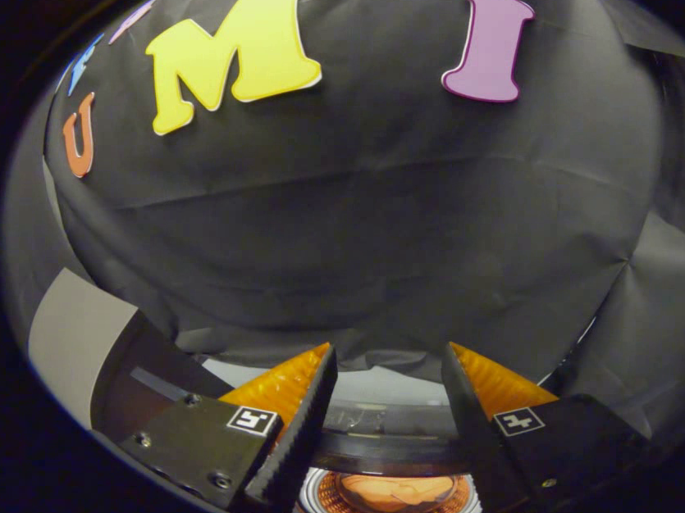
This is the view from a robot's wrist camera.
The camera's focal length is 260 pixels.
Checking: how far is the spot at 522,128 from my camera right now? Report lengths in cm. Round it.
Answer: ~29 cm
So how far away from us is the spot at 471,374 in this picture? Report lengths in cm. Round it.
Answer: ~10 cm
Find the difference in distance from the camera, the spot at 209,337 versus the spot at 224,251. Report lengths in cm. Round it.
Answer: ~36 cm
For this image, determine the depth of the spot at 507,210. Report lengths in cm. Round it.
Answer: ~39 cm
How far is the spot at 352,415 from me, looking through this camera? Report lengths in cm. Round it.
Answer: ~26 cm
